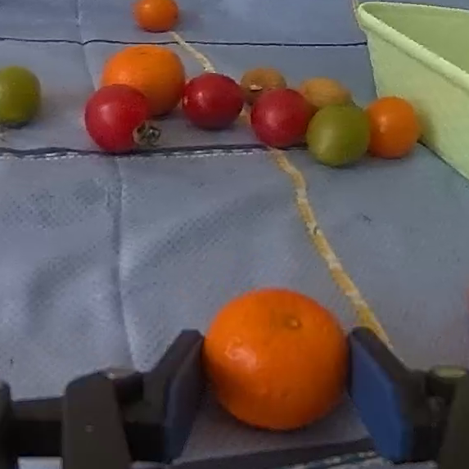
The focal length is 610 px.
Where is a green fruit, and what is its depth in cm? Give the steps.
Position in the image: (340, 130)
Endpoints: (307, 135), (369, 135)
Apparent span = 369 − 307 = 62 px
True span ≈ 2.8 cm
Distance from the camera = focal length × true span ÷ apparent span = 610 × 2.8 ÷ 62 = 27.5 cm
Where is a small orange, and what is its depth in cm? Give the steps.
Position in the image: (276, 351)
Endpoints: (275, 289), (275, 430)
Apparent span = 430 − 289 = 141 px
True span ≈ 3.5 cm
Distance from the camera = focal length × true span ÷ apparent span = 610 × 3.5 ÷ 141 = 15.1 cm
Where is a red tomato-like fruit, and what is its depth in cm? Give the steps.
Position in the image: (280, 115)
Endpoints: (269, 144), (291, 89)
Apparent span = √((291 − 269)² + (144 − 89)²) = 59 px
True span ≈ 2.8 cm
Distance from the camera = focal length × true span ÷ apparent span = 610 × 2.8 ÷ 59 = 28.9 cm
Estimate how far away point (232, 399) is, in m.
0.140
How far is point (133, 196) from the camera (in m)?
0.230
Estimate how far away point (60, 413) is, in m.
0.092
